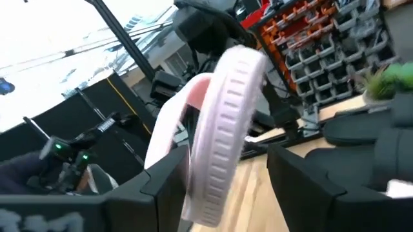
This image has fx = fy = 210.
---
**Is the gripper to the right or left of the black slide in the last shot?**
left

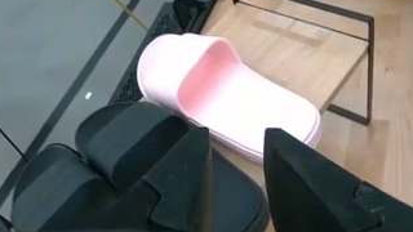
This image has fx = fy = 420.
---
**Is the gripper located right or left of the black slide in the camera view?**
right

